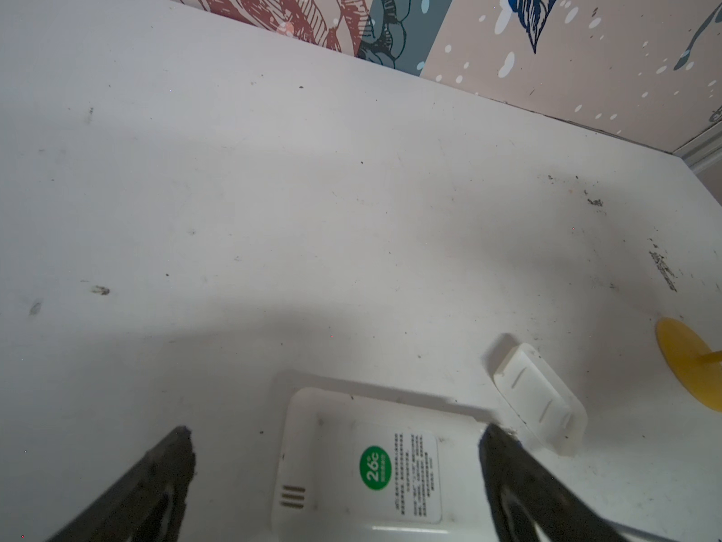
Q1. Check if the spot at pixel column 668, row 381 is closer to camera than the spot at pixel column 241, row 300. True or false?
A1. False

Q2. Which one is farther, camera-wise: the spot at pixel column 342, row 339 or the spot at pixel column 471, row 141?
A2. The spot at pixel column 471, row 141

Q3. Could you tell me how far apart the spot at pixel column 81, row 443 and the spot at pixel column 55, row 326 really are? (in centimeters) Roughly is fine.
A3. 5 centimetres

Q4. What's the range from the camera to the spot at pixel column 55, row 326? (in centimeters) Roughly is fine.
A4. 12 centimetres

